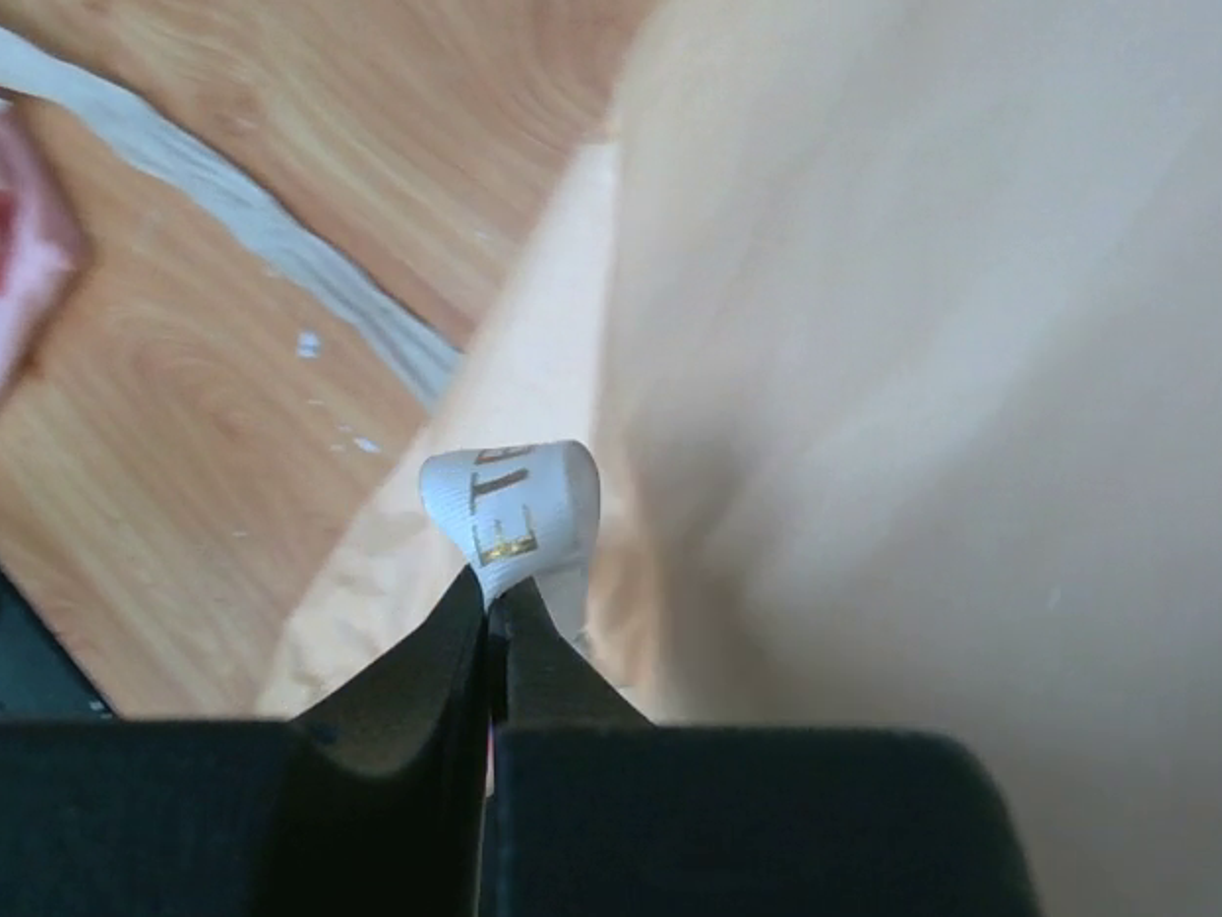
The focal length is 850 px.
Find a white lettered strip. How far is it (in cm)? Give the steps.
Position in the image: (514, 502)
Opposite edges: (451, 541), (595, 541)
Size in the image = 595 - 451 = 144 px
True size ~ 2.3 cm
Depth = focal length * true size / size in the image = 850 * 2.3 / 144 = 13.6 cm
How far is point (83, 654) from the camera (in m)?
0.41
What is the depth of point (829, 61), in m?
0.20
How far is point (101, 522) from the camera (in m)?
0.38
